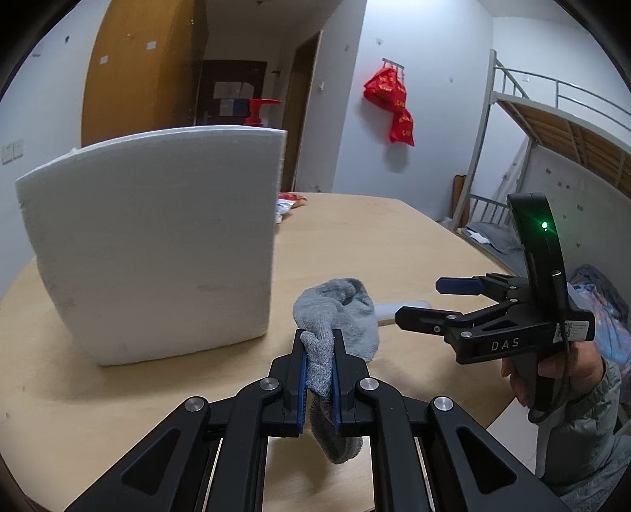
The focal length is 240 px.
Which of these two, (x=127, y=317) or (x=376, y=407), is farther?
(x=127, y=317)

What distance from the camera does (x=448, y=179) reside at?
2.032m

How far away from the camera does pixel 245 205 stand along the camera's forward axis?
0.418 feet

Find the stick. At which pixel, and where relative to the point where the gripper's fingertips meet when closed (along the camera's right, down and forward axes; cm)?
[386, 312], offset (7.0, 0.3, 10.5)

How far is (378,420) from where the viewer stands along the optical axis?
0.062 meters

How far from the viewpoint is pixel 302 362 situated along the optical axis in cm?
9.4

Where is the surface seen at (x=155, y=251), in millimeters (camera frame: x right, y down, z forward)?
(-90, -13, 114)

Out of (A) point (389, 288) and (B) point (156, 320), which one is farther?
(A) point (389, 288)

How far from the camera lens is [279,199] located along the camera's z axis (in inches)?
17.40

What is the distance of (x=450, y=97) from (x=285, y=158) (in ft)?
6.699

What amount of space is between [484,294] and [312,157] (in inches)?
81.06

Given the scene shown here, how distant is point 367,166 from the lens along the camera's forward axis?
66.05 inches

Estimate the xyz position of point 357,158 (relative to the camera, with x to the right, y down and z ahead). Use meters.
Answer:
(0.295, -0.847, 1.612)

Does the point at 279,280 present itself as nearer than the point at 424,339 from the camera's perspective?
No

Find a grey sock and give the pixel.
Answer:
[338,315]

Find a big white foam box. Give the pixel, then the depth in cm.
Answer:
(157, 244), 11.3 cm

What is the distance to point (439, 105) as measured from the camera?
60.04 inches

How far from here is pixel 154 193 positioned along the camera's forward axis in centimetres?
9.7

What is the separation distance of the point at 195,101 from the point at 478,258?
409.8 cm

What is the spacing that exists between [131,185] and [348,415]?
0.136 meters
